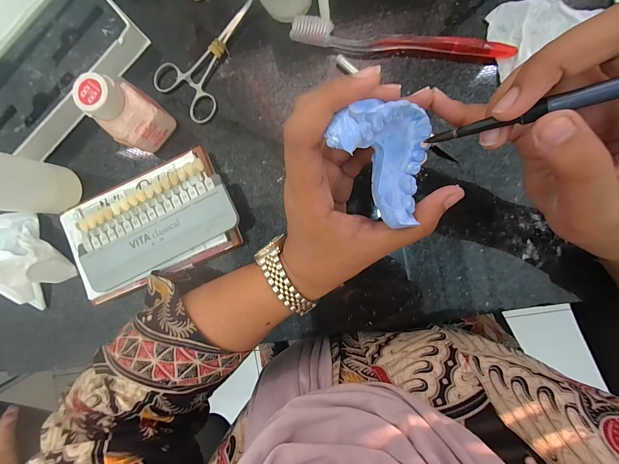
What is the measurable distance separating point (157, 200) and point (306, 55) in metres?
0.189

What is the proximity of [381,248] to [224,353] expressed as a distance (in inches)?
5.44

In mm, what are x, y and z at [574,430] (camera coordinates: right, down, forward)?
(133, 99, 140)

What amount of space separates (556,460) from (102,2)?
0.462 metres

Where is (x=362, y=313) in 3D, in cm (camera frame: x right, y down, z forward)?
(4.8, 7.3, 25.3)

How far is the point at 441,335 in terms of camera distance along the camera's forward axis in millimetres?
213

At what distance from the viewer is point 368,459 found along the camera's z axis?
0.167m

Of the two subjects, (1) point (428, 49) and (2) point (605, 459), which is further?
(1) point (428, 49)

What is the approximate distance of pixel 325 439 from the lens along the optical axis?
17.9 centimetres

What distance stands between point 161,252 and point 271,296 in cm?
12.0

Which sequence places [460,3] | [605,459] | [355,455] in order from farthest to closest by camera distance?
1. [460,3]
2. [355,455]
3. [605,459]

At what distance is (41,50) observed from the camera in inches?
10.44

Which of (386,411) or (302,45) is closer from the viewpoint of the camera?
(386,411)

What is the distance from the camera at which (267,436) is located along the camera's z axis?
17.5cm

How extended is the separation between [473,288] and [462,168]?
104 mm

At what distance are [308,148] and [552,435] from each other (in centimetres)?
19.0

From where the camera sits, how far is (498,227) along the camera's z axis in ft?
0.786

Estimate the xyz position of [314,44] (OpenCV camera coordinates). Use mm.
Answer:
(4, -169, 253)

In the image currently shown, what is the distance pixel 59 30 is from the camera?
10.37 inches

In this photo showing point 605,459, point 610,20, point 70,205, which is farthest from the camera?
point 70,205

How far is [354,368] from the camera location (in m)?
0.229

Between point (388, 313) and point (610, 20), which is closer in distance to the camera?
point (610, 20)

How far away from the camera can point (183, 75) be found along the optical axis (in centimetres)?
26.9
